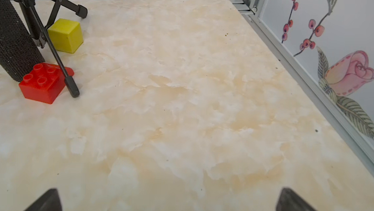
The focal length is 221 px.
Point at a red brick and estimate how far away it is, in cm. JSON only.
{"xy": [44, 84], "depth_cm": 22.4}
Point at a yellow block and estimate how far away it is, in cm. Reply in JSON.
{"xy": [66, 35], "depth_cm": 28.0}
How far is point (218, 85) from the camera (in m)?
0.275
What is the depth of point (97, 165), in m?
0.191
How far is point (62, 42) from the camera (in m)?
0.288
